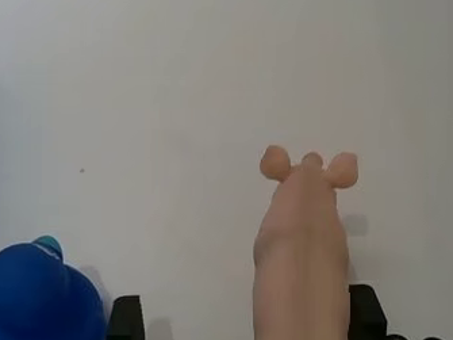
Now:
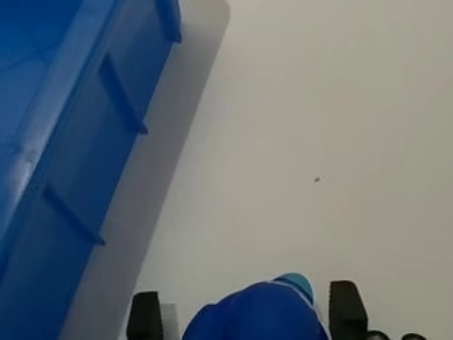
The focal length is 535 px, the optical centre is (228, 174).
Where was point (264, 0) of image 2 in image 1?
[20, 40]
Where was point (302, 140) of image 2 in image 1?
[67, 141]
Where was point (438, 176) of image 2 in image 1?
[186, 139]
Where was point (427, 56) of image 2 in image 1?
[164, 50]
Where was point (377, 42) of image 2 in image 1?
[121, 49]
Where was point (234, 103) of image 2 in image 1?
[4, 128]
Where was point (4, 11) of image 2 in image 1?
out of view
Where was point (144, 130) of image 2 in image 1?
out of view
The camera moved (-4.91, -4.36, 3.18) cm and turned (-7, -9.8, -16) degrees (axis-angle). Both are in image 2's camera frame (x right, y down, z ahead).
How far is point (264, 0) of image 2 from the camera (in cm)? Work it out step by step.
Same point in image 1: (20, 40)
Lens distortion: small
Corrected for the turn = (20, 40) rotated by (7, 9.8, 16) degrees = (165, -64)
Parallax in x = 165 - 264 = -99 px
Pixels from centre = 165 - 228 = -63 px
Depth = (focal length · move right - pixels from centre · move ahead) / parallax = (535 · (-4.91) - (-63) · 3.18) / (-99) = (-2626.85 - (-200.34)) / (-99) = -2426.51 / (-99) = 24.5 cm
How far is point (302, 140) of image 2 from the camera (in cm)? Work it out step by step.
Same point in image 1: (67, 141)
Lens distortion: small
Corrected for the turn = (67, 141) rotated by (7, 9.8, 16) degrees = (184, 47)
Parallax in x = 184 - 302 = -118 px
Pixels from centre = 184 - 228 = -44 px
Depth = (focal length · move right - pixels from centre · move ahead) / parallax = (535 · (-4.91) - (-44) · 3.18) / (-118) = (-2626.85 - (-139.92)) / (-118) = -2486.93 / (-118) = 21.1 cm
